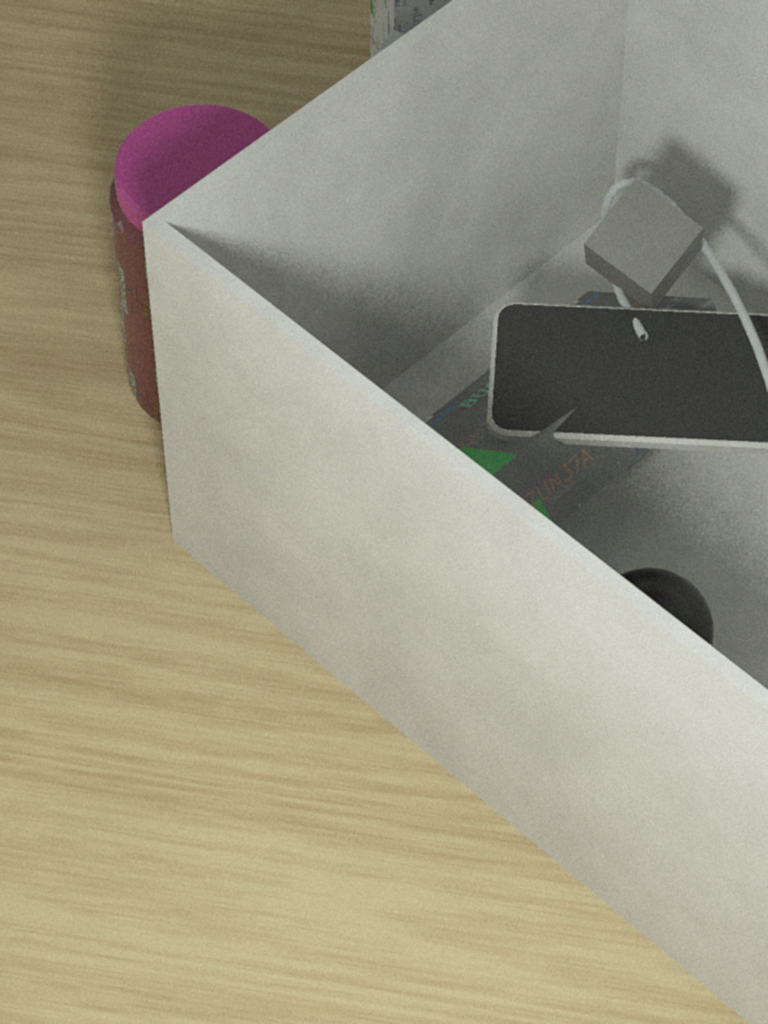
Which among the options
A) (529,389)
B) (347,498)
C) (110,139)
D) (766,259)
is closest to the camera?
(347,498)

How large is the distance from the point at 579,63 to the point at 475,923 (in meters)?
0.408

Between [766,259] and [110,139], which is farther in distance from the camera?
[110,139]

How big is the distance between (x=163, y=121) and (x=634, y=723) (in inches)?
14.85

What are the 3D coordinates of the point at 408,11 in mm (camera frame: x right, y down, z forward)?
(12, -248, 1611)

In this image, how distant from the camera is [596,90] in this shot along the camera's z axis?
1.539m

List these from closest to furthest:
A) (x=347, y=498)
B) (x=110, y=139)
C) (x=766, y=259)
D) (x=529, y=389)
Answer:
(x=347, y=498) → (x=529, y=389) → (x=766, y=259) → (x=110, y=139)

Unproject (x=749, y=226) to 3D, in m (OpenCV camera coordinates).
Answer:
(0.174, -0.136, 1.546)

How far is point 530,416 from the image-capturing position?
1.439m

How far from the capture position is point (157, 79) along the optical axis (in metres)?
1.687

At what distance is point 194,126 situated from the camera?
1.460 metres

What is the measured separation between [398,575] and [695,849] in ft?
0.555

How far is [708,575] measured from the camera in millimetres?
1491

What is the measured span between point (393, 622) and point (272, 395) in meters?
0.116

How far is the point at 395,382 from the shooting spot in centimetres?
156.0

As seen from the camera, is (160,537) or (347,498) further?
(160,537)

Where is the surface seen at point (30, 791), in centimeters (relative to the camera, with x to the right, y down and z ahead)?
(-15.5, 12.3, 142.6)

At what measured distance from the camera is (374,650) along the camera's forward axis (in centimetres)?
141.3

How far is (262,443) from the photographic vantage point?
54.05 inches

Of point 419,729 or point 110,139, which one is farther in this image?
point 110,139

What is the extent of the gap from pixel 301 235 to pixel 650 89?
218 millimetres

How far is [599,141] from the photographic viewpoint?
1.572 metres

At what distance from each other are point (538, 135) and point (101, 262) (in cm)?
23.6
